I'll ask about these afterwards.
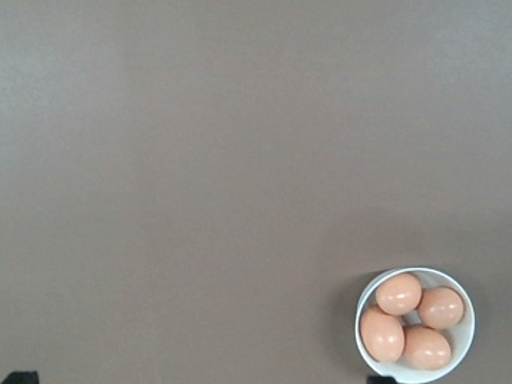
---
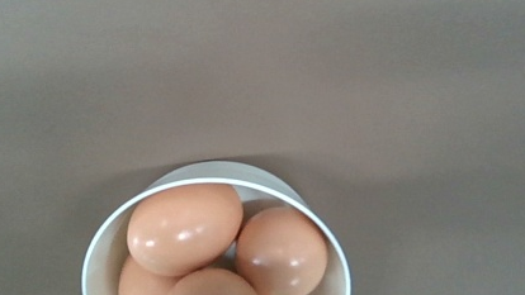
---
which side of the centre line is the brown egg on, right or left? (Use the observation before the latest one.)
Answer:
Right.
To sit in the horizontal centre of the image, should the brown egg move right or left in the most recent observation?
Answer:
Right.
